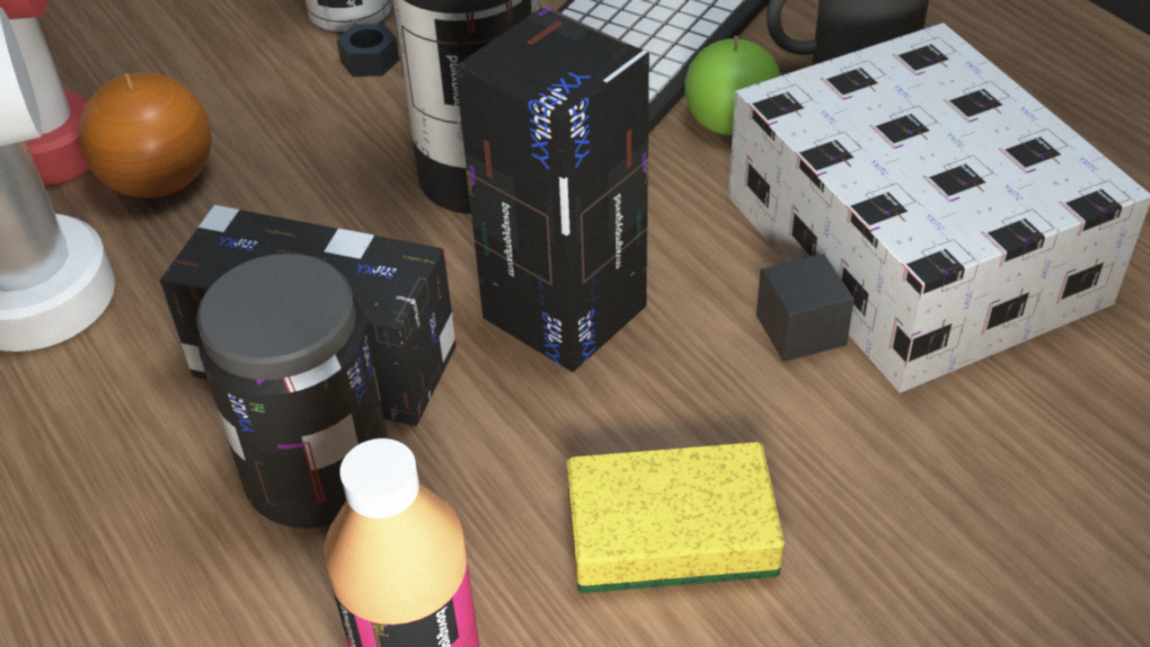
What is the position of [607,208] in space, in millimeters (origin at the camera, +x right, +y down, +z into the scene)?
(18, -63, 756)

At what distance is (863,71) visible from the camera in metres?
0.865

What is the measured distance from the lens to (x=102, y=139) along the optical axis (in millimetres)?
882

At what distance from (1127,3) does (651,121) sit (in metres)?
0.381

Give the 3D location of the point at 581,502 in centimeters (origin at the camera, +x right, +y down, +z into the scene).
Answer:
(0.3, 9.2, 71.1)

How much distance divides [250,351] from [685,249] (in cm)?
33.0

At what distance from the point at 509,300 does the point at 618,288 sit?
6.4cm

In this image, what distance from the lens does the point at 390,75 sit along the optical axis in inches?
40.37

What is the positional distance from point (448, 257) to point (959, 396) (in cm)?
32.6

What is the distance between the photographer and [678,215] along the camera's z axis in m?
0.908

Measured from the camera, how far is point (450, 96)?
84.6 centimetres

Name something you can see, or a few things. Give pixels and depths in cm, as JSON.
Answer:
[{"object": "box", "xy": [558, 182], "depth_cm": 71.2}, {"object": "bottle", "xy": [397, 556], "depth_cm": 56.4}]

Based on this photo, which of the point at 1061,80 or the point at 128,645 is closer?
the point at 128,645

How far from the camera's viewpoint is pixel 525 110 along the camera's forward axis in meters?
0.695

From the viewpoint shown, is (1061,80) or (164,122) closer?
(164,122)

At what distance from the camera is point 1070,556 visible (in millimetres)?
715

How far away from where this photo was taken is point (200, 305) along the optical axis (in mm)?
673
